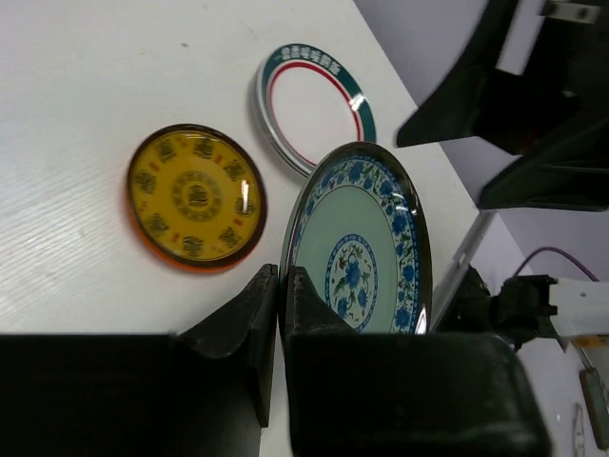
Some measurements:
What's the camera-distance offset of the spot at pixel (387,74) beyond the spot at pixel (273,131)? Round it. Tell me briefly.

23 cm, approximately.

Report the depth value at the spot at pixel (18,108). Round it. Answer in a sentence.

Its depth is about 32 cm.

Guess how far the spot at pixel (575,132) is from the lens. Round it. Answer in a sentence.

That's 19 cm.

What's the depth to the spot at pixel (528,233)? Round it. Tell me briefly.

78 cm, roughly.

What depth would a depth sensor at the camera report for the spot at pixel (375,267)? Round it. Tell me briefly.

22 cm or so.

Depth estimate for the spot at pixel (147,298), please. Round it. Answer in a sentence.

It's 34 cm away.

